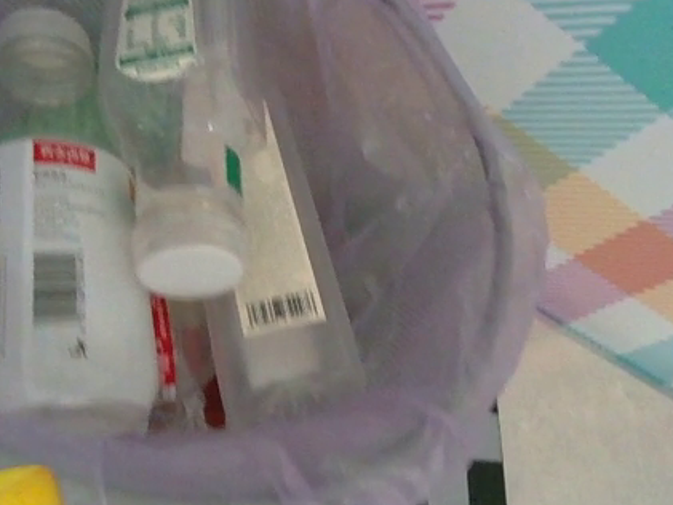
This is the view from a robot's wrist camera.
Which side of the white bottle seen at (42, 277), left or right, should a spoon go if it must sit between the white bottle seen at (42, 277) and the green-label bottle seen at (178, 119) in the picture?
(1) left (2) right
2
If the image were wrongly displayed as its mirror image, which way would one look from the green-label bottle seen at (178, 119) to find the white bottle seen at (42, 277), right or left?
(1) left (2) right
2
